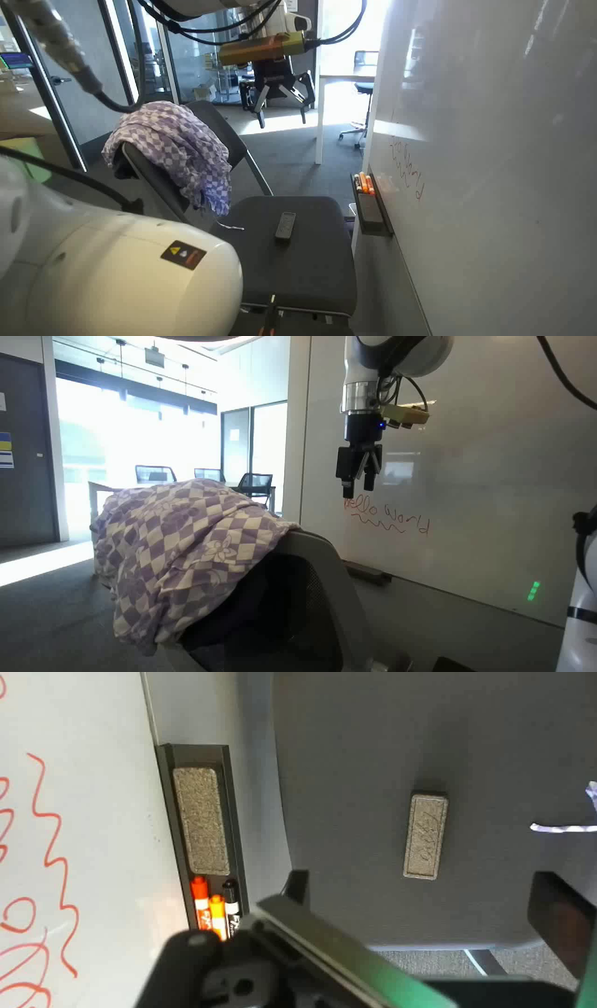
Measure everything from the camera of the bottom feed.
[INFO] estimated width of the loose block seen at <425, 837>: 5.1 cm
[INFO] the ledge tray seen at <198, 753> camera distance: 45.9 cm
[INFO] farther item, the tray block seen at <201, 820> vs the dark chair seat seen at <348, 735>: The dark chair seat
